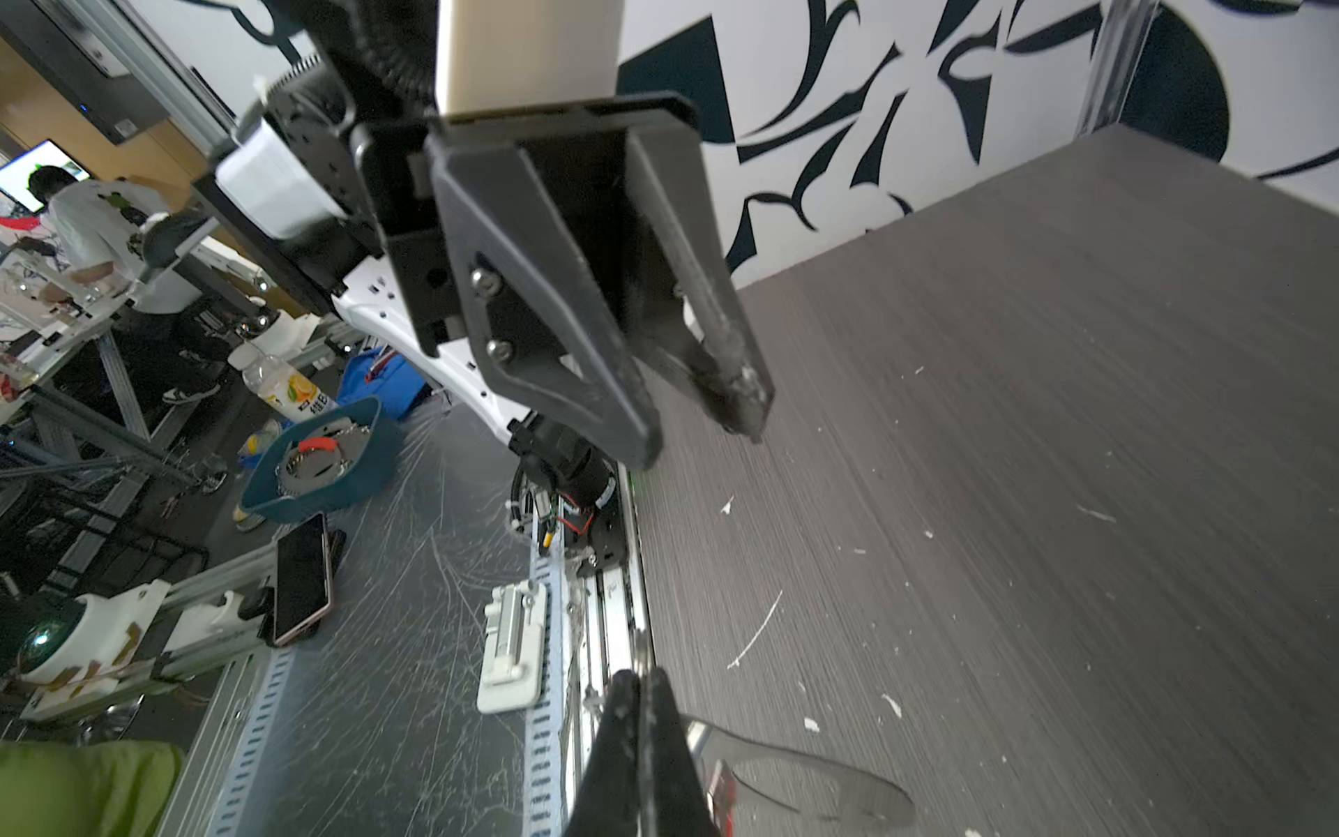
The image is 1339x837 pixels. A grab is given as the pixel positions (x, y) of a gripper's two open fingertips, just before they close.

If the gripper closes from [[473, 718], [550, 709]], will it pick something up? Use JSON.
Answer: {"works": false, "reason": "slips"}

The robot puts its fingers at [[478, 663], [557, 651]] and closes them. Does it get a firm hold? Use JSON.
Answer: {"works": true}

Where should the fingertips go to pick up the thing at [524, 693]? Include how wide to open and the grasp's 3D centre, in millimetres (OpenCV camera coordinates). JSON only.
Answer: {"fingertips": [[482, 651], [556, 628]], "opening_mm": 84, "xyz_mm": [-121, 204, 472]}

